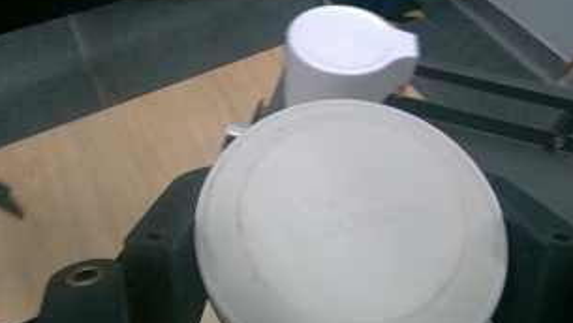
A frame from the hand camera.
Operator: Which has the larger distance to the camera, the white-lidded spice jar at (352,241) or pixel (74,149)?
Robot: Pixel (74,149).
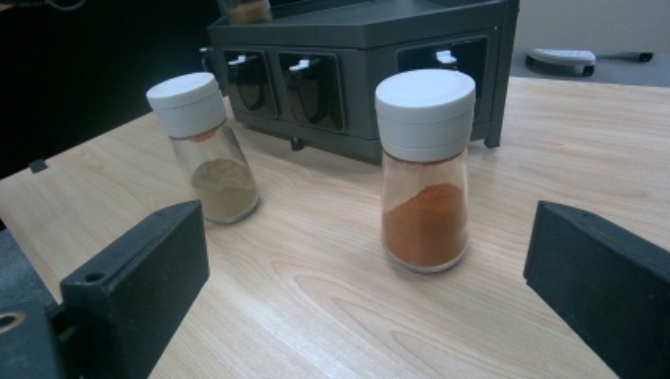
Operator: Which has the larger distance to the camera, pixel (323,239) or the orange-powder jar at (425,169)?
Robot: Pixel (323,239).
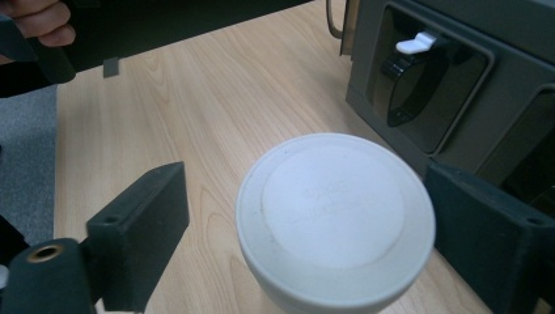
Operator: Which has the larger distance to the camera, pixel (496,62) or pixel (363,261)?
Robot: Pixel (496,62).
